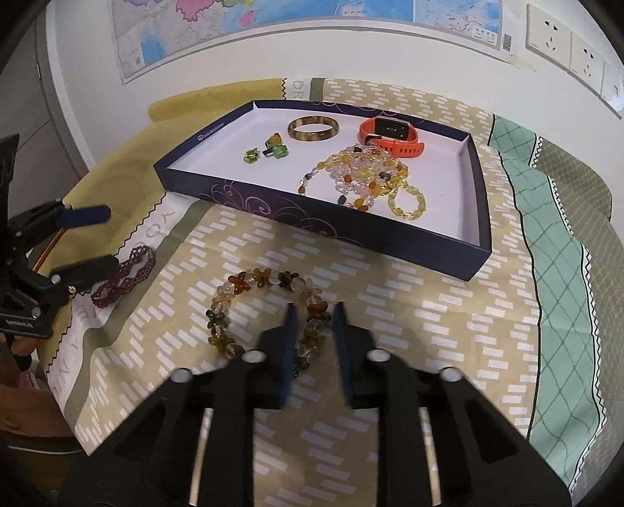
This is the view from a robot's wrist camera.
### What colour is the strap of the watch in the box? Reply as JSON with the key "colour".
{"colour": "orange"}

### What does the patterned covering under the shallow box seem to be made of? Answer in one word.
Fabric

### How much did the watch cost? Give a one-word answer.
Unknown

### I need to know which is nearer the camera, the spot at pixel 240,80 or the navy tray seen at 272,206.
The navy tray seen at 272,206 sits closer.

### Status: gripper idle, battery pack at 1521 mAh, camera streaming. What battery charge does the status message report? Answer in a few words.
1521 mAh

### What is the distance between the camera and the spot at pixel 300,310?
Looks like 13.1 cm.

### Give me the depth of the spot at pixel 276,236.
Depth: 16.6 cm.

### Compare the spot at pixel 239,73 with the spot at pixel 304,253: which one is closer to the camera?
The spot at pixel 304,253, it seems.

